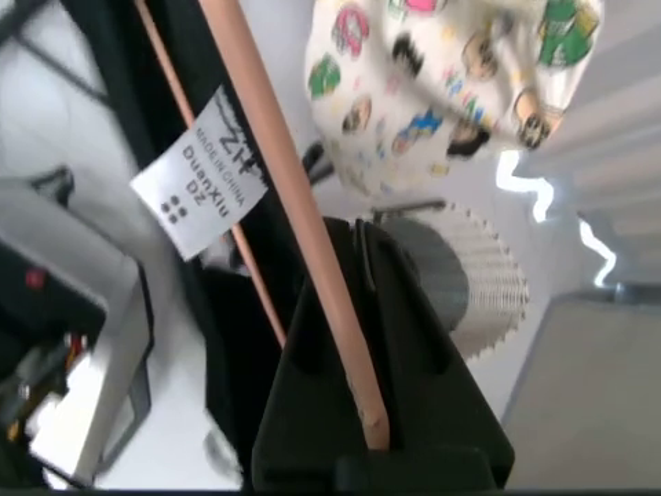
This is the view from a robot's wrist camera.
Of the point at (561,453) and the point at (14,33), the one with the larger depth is the point at (561,453).
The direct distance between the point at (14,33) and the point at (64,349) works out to 71.2 cm.
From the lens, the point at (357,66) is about 53.3 cm away.
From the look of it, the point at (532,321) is 149.8 cm from the camera.
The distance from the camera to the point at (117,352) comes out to 79.0 cm.
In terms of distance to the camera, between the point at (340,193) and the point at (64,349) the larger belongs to the point at (340,193).
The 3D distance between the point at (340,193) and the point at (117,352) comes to 71.0 cm.
